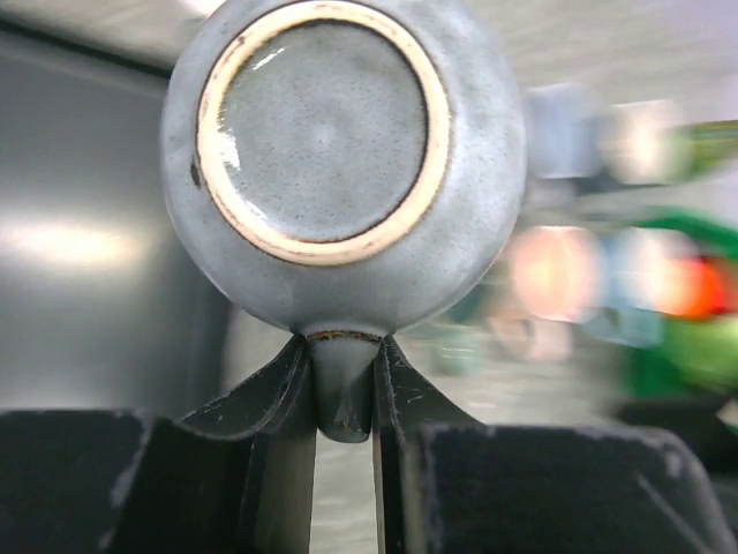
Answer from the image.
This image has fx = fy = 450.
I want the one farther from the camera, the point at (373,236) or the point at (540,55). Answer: the point at (540,55)
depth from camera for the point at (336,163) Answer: 9.9 cm
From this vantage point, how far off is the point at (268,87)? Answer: 9.8 cm
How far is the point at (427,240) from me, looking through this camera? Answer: 10.0 cm
